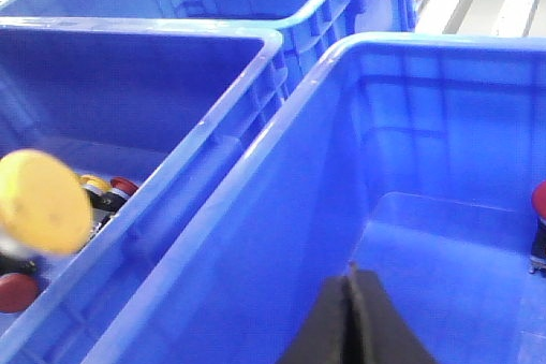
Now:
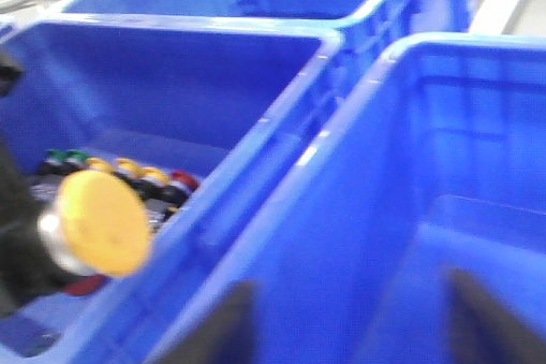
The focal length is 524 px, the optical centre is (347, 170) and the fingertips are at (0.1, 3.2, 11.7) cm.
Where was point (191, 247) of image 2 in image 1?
[125, 254]
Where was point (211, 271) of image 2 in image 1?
[148, 277]
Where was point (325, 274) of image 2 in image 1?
[266, 275]
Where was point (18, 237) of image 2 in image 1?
out of view
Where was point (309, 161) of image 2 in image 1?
[246, 162]
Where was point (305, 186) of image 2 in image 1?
[242, 187]
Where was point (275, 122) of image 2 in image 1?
[214, 125]
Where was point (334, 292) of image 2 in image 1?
[275, 293]
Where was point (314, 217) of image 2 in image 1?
[253, 219]
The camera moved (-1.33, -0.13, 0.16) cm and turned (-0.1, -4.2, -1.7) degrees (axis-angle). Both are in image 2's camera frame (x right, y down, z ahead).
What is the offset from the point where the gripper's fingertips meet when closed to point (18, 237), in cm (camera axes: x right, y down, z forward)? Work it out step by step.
In image 1: out of view, so can't triangulate
Depth by eye ≈ 19.6 cm
Right of the camera = (x - centre x) * depth / focal length = (18 - 347) * 19.6 / 524 = -12.3 cm
Down from the camera = (y - centre y) * depth / focal length = (237 - 170) * 19.6 / 524 = 2.5 cm
Offset = (right, down, depth) - fingertips = (-12.3, 2.5, 19.6) - (0.1, 3.2, 11.7) = (-12.4, -0.7, 7.9) cm
Would the fingertips close on that exact spot? no
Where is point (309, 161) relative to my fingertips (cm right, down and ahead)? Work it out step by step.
In image 1: (246, 162)
Lens distortion: small
Corrected for the turn = (246, 162) rotated by (0.1, 4.2, 1.7) degrees = (286, 159)
Disparity in x = 286 - 309 = -23 px
Pixels from centre = 286 - 347 = -61 px
Depth = (focal length * move right - pixels from centre * move ahead) / disparity = (524 * (-1.33) - (-61) * 0.16) / (-23) = (-696.92 - (-9.76)) / (-23) = -687.16 / (-23) = 29.9 cm
Right of the camera = (x - centre x) * depth / focal length = (309 - 347) * 29.9 / 524 = -2.2 cm
Down from the camera = (y - centre y) * depth / focal length = (161 - 170) * 29.9 / 524 = -0.5 cm
Offset = (right, down, depth) - fingertips = (-2.2, -0.5, 29.9) - (0.1, 3.2, 11.7) = (-2.3, -3.7, 18.2) cm
Would the fingertips close on that exact spot? no
